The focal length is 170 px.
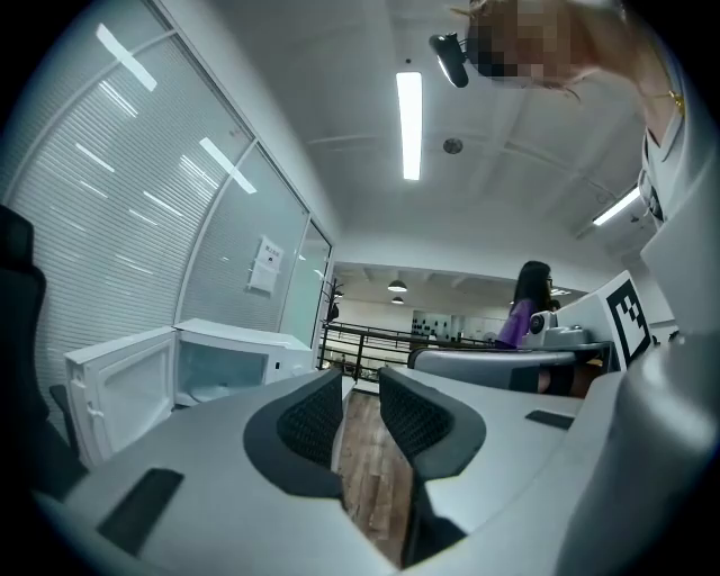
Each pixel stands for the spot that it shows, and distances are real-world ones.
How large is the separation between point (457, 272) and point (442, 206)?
1.26 metres

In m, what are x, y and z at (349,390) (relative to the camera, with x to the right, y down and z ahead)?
(-0.062, 0.554, 0.808)

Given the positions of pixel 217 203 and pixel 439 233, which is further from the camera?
pixel 439 233

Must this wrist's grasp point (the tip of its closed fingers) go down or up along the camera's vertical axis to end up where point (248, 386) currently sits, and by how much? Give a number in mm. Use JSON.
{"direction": "down", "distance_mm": 332}

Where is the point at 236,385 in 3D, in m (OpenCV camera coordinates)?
(-0.467, 0.376, 0.501)

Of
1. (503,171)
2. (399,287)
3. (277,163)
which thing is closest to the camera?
(277,163)

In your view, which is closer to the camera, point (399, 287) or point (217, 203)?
point (217, 203)

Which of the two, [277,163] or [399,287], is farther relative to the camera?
[399,287]

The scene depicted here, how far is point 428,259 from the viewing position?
254.4 cm

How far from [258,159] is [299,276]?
4.363 feet

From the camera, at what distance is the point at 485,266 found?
91.18 inches

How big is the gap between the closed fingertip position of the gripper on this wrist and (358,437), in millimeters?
1748

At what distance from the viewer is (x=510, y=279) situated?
2.19 metres

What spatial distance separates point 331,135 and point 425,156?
1.34m

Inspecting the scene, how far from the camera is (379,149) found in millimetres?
2000

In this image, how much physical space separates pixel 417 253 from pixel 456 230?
2.676 feet

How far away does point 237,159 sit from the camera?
91.4 cm

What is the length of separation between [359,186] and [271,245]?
6.793ft

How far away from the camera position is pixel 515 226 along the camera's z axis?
2.32 metres

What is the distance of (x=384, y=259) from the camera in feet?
8.81

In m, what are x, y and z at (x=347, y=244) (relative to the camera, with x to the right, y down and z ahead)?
(-0.244, -0.712, 2.886)

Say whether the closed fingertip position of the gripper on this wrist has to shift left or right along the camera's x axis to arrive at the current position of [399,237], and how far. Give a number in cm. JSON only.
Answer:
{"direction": "right", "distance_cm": 63.7}

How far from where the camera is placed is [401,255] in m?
2.65

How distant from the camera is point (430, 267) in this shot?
2.50 meters

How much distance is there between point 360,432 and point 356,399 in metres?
0.72

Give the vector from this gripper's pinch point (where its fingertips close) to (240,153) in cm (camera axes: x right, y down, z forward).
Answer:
(-91.2, -104.4, 80.6)

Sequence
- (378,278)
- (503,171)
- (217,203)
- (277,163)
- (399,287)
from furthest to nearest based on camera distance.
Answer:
1. (378,278)
2. (399,287)
3. (503,171)
4. (277,163)
5. (217,203)
